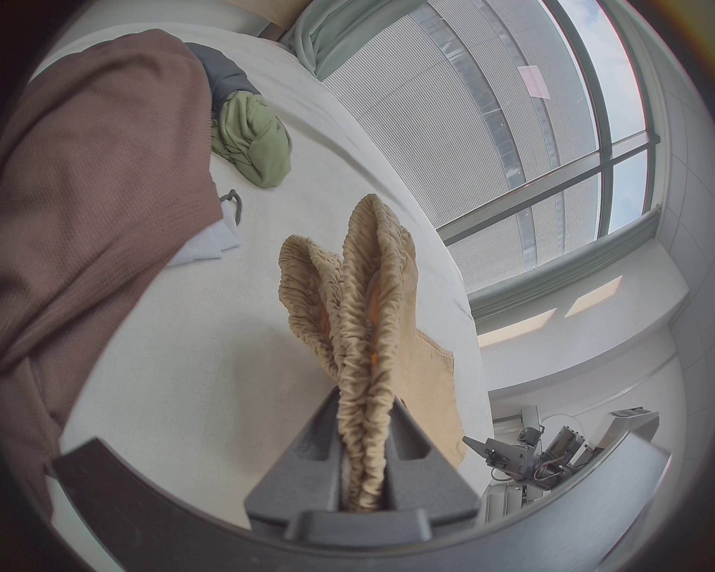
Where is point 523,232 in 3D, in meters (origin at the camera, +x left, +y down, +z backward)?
(-1.312, -0.427, -1.201)

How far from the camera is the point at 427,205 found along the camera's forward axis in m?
1.286

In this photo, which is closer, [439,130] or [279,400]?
[279,400]

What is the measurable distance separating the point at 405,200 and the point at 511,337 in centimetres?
186.8

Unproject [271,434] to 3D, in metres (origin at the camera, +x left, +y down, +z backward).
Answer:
(0.062, 0.107, -0.111)

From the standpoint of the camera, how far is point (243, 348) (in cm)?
12.3

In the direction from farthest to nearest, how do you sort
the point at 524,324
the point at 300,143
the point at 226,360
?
1. the point at 524,324
2. the point at 300,143
3. the point at 226,360

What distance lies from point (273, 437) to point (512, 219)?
170.0 centimetres

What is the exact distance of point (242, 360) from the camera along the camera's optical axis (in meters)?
0.120

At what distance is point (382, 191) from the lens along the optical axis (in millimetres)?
521

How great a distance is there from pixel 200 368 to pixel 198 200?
4.58 inches

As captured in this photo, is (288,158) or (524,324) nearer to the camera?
(288,158)

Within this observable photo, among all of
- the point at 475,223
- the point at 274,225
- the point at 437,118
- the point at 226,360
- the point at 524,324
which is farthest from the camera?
the point at 524,324

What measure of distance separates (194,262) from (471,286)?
1.989 metres

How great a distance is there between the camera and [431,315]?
45.0 centimetres

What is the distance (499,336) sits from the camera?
171.3cm

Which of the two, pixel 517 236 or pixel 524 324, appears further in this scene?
pixel 524 324

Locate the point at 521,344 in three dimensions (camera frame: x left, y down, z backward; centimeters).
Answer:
(-163.4, 57.4, -151.3)

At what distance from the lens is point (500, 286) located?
1.556 m

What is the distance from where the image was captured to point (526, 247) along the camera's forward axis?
128.9 centimetres

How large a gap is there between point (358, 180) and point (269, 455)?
0.485m

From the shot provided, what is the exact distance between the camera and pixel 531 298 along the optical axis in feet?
5.008

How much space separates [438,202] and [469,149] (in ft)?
1.378
